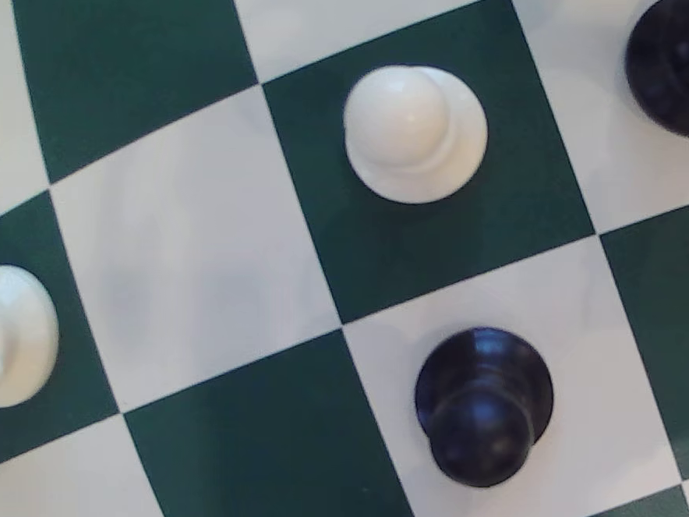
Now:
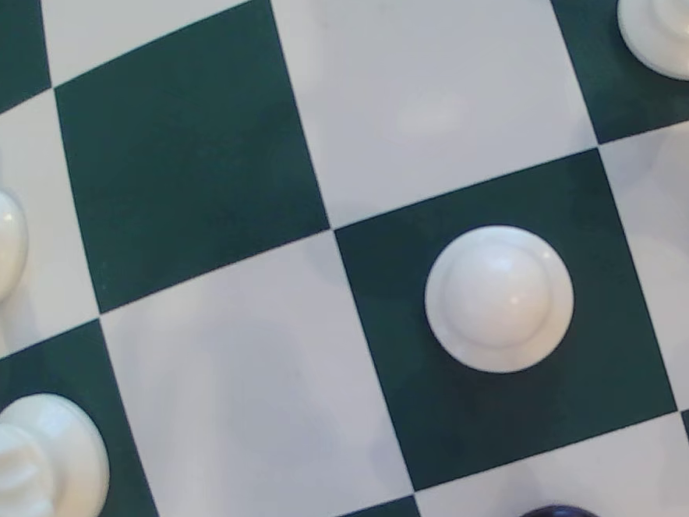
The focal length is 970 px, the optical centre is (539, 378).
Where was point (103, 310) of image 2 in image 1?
[52, 181]
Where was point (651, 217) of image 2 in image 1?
[561, 52]
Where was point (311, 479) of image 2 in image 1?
[245, 321]
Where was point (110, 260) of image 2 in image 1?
[59, 135]
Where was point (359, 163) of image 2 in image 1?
[287, 16]
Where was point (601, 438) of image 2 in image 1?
[521, 264]
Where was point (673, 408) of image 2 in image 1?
[591, 232]
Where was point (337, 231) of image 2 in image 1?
[264, 85]
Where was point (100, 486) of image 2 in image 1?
[50, 348]
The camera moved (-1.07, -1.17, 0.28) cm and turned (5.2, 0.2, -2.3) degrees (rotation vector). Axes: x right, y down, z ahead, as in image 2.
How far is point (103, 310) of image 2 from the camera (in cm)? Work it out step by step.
Match in image 1: (52, 181)
Lens distortion: too large to triangulate
Depth by eye ~ 12.5 cm
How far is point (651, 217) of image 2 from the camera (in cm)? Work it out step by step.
Match in image 1: (561, 52)
Lens distortion: too large to triangulate
Depth by eye ~ 12.6 cm
